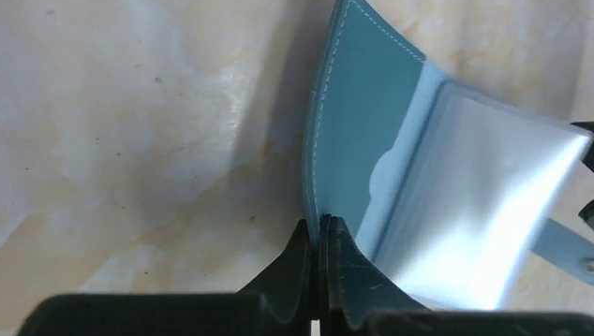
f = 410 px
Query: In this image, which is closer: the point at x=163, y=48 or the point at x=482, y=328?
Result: The point at x=482, y=328.
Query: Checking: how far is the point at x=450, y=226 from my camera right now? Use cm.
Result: ~17.2 cm.
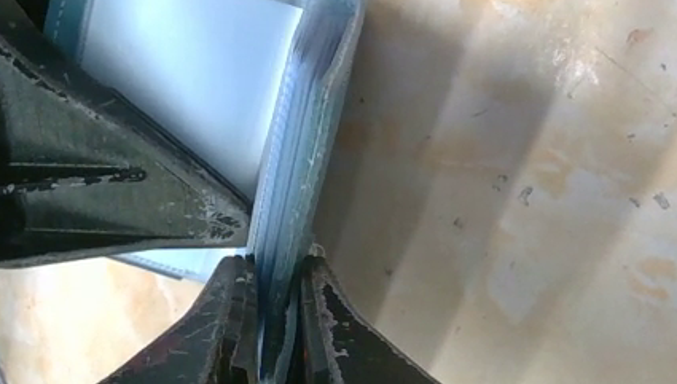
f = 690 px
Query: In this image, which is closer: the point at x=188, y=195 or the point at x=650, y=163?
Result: The point at x=650, y=163.
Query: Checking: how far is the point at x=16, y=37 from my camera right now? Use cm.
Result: ~16.4 cm.
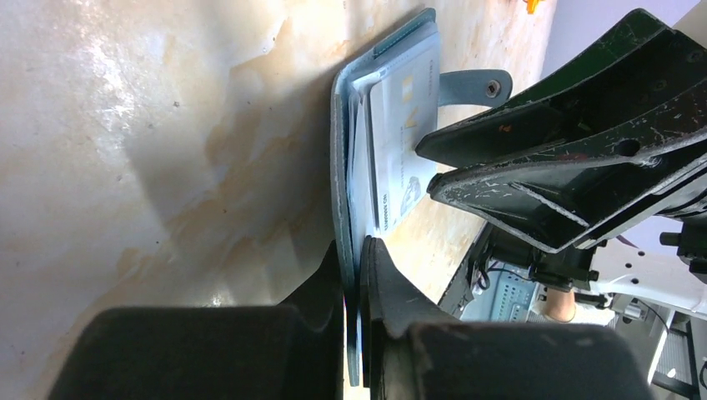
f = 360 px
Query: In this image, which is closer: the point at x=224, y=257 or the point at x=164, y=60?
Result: The point at x=164, y=60.
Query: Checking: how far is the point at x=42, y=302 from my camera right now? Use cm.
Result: ~7.6 cm.
